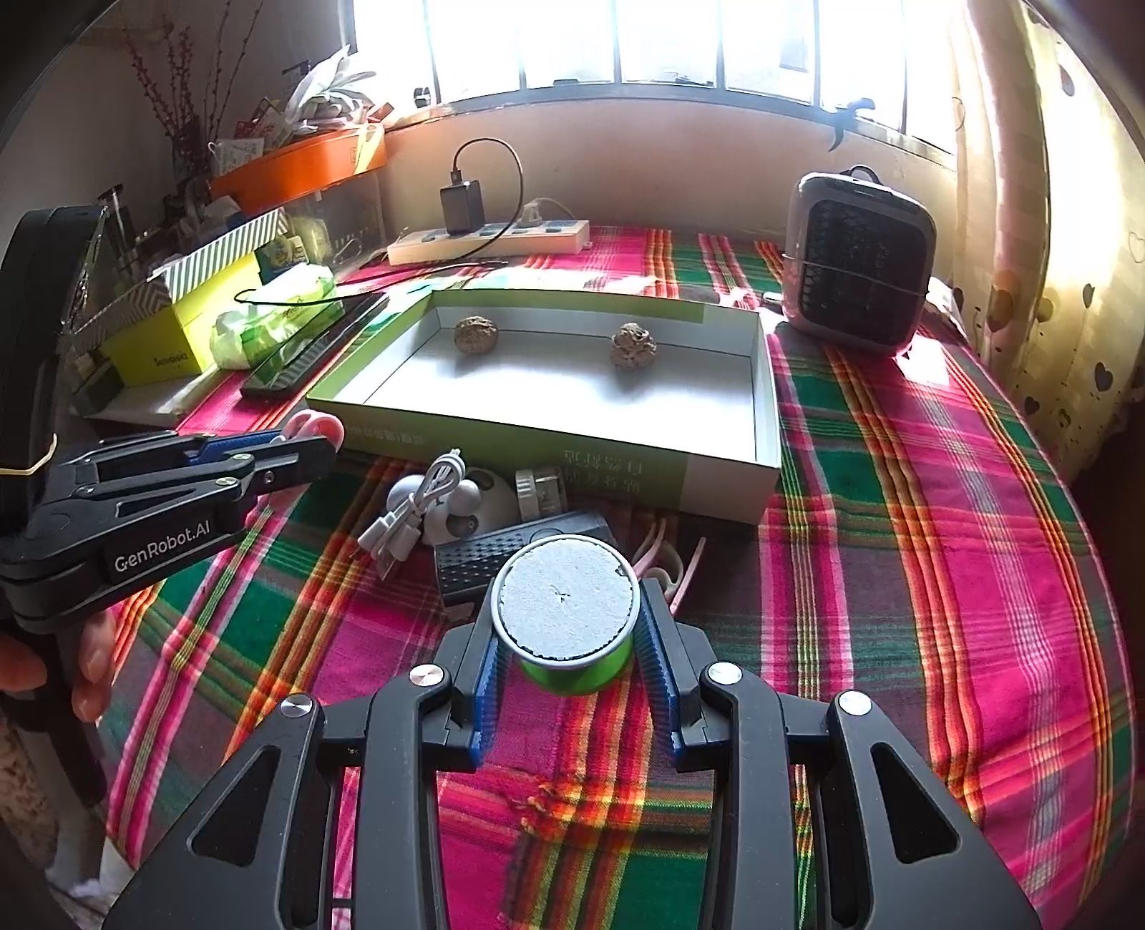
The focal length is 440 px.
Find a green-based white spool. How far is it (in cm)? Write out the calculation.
Pixel: (566, 595)
Edge pixels: (525, 546), (617, 673)
Size in pixels = √((617 − 525)² + (673 − 546)²) = 157 px
Physical size ≈ 3.7 cm
Depth = focal length × physical size ÷ size in pixels = 440 × 3.7 ÷ 157 = 10.4 cm
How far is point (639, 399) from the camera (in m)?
0.244
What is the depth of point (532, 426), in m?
0.177
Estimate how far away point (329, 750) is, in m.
0.061
